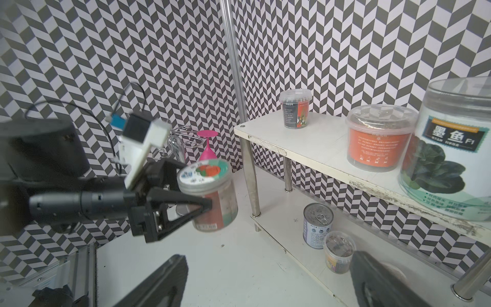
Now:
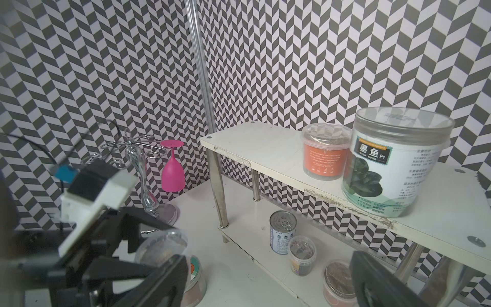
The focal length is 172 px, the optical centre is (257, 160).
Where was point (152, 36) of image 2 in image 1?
[188, 29]
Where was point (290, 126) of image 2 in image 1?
[327, 112]
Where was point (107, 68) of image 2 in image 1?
[151, 64]
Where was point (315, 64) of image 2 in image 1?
[360, 38]
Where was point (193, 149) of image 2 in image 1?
[226, 139]
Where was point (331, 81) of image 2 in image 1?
[379, 57]
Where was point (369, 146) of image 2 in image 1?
[449, 129]
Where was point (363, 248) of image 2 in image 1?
[410, 249]
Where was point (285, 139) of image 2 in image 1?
[323, 126]
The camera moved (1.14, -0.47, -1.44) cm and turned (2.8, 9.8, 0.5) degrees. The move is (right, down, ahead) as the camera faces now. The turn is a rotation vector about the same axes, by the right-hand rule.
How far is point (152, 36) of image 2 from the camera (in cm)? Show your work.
Match in image 1: (188, 29)
Lens distortion: small, but non-square pixels can throw off triangulation
Depth by eye ≈ 59.2 cm
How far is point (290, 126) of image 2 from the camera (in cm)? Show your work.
Match in image 1: (327, 112)
Lens distortion: small
With the camera's turn undone = (327, 112) rotated by (-2.8, -9.8, -0.5) degrees = (294, 123)
Parallax in x = 294 - 290 = 4 px, too small to triangulate
Depth by eye ≈ 58.4 cm
